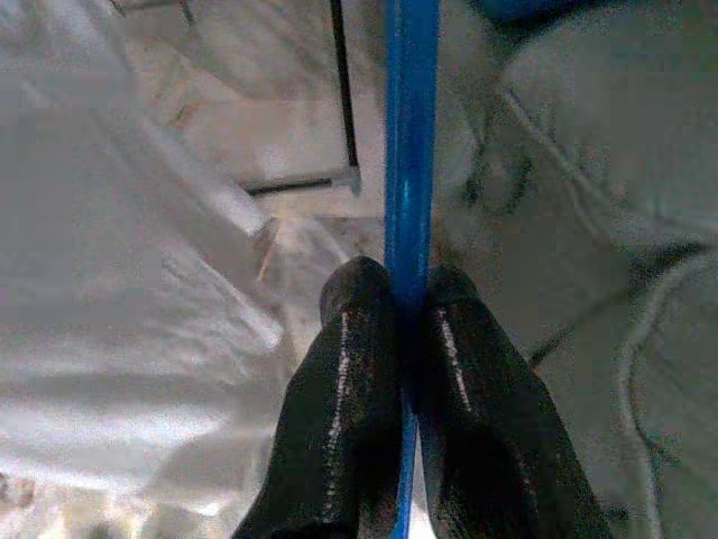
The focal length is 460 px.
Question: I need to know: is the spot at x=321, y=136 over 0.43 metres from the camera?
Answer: Yep

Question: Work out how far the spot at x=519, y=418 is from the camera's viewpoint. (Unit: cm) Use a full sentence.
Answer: From where the picture was taken, the spot at x=519, y=418 is about 5.9 centimetres away.

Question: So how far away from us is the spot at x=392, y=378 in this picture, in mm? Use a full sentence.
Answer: The spot at x=392, y=378 lies at roughly 64 millimetres from the camera.

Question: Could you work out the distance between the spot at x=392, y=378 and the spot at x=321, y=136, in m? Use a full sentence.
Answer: Measured in 3D, the distance from the spot at x=392, y=378 to the spot at x=321, y=136 is 0.826 metres.

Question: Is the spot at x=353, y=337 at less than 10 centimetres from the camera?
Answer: Yep

